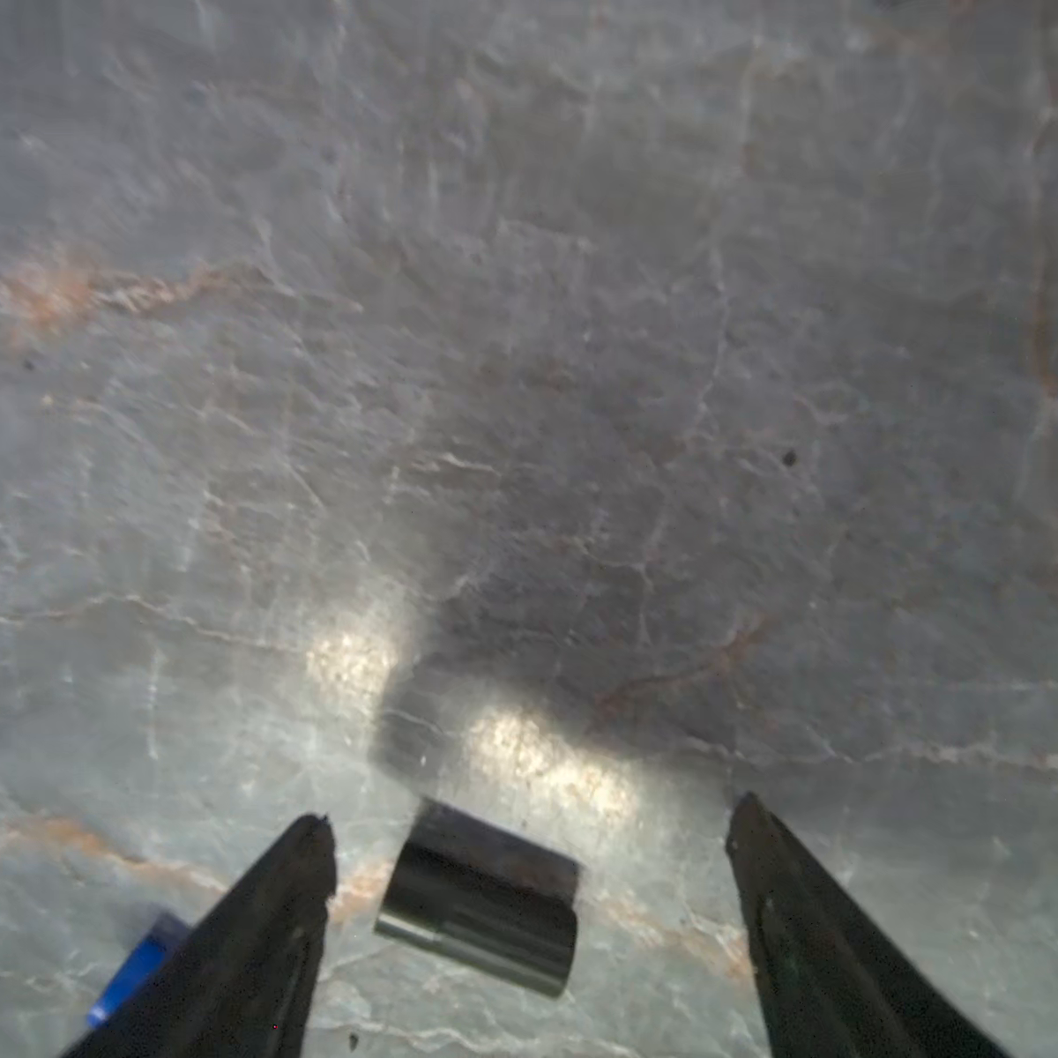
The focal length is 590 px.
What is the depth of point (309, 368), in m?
0.095
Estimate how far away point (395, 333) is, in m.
0.092
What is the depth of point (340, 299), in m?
0.092
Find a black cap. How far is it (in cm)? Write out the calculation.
Position in the image: (479, 906)
Opposite edges: (395, 862), (577, 931)
Span in the image = √((577 - 395)² + (931 - 862)²) = 195 px
True span ≈ 3.6 cm
Distance = focal length × true span / span in the image = 590 × 3.6 / 195 = 10.9 cm
